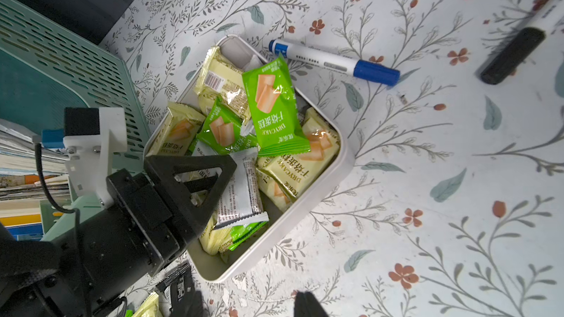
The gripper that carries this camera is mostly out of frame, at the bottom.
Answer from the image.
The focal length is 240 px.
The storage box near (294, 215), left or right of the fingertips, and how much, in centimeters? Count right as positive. 3.8
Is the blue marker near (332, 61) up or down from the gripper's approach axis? up
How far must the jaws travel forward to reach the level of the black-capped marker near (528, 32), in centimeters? 13.5
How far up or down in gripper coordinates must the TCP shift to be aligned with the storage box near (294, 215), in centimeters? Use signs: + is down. 4.5
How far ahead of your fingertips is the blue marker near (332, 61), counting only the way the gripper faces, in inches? 7.9
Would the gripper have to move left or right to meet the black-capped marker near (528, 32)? right
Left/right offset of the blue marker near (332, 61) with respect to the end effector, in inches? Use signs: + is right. 3.2
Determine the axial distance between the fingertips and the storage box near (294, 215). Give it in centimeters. 11.4
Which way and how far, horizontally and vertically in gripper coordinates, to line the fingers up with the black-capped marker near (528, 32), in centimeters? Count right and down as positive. [20.1, -9.2]
